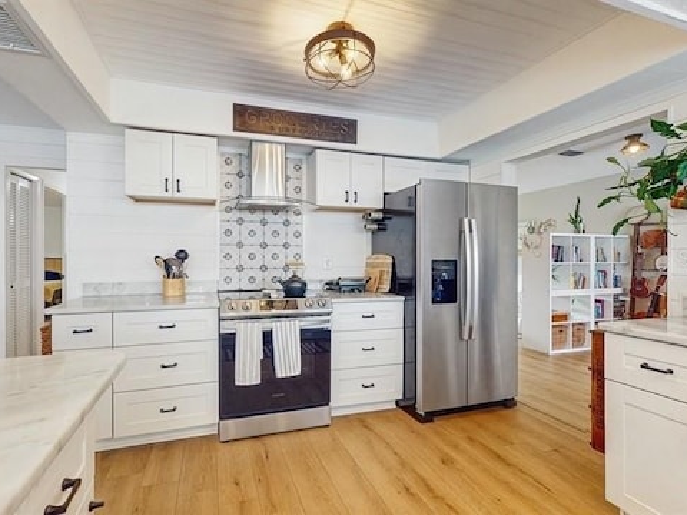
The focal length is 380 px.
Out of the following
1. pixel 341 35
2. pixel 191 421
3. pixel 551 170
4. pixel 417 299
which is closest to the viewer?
pixel 341 35

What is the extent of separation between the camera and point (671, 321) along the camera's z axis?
81.4 inches

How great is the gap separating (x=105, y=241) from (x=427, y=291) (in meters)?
2.58

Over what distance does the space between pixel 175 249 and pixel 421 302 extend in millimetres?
2056

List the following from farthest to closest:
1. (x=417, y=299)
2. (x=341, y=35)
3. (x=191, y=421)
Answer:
(x=417, y=299) > (x=191, y=421) > (x=341, y=35)

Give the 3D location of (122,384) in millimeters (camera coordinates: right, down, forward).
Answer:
(-1433, 819, 2332)

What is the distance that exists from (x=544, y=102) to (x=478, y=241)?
1.05 meters

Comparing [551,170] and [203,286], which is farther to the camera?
[551,170]

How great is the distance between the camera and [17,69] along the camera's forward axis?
1.88m

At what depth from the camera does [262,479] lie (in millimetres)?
2094

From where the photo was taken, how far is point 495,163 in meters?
3.64

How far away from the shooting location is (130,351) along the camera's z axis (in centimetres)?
234

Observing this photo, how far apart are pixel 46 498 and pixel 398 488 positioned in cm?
183

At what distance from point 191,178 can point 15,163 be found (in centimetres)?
175

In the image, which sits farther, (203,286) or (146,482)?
(203,286)

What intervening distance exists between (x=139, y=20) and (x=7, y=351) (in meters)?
3.12

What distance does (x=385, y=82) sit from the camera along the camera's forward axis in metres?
2.82

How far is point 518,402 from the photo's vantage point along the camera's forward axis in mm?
3340

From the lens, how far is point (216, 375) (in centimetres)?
255

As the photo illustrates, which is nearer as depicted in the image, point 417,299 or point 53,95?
point 53,95

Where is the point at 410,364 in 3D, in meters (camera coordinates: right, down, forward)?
(0.53, 0.86, 3.09)

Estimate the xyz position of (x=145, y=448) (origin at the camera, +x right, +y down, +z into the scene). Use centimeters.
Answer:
(-131, 126, 238)

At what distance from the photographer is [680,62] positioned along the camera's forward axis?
2.03m
